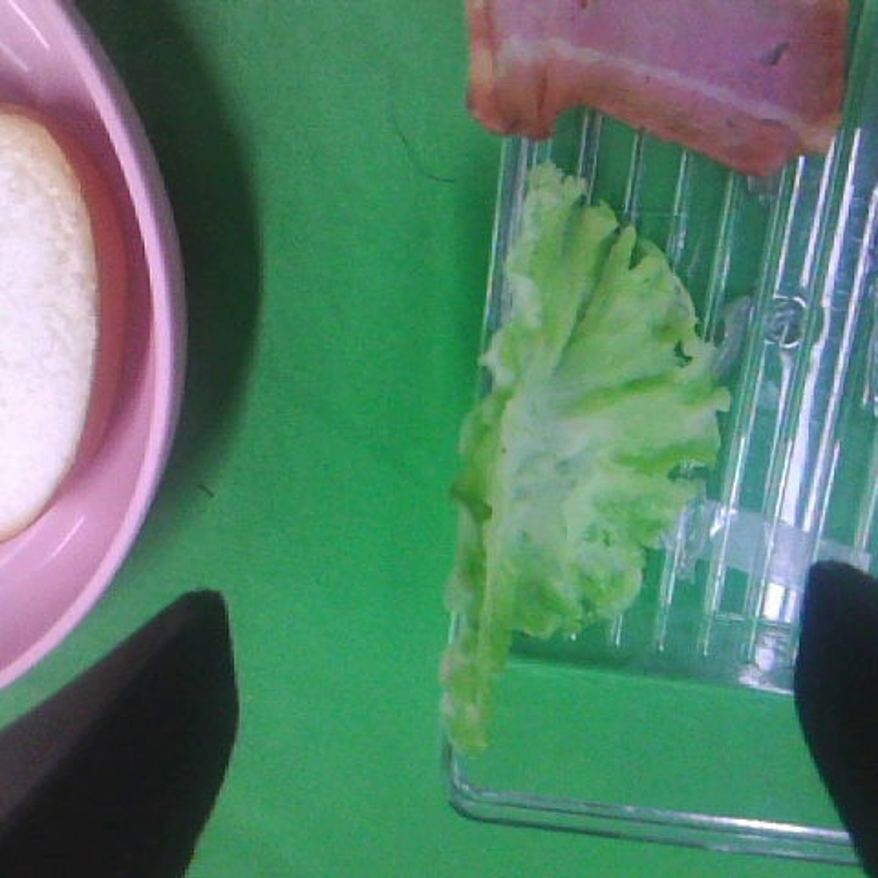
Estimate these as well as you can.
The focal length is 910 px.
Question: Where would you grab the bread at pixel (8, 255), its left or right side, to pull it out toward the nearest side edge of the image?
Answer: left

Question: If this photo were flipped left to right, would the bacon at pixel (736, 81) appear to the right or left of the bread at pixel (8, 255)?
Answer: left

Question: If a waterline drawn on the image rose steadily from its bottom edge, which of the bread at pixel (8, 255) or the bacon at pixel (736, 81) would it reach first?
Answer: the bread

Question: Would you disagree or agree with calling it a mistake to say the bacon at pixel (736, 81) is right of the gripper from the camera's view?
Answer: disagree

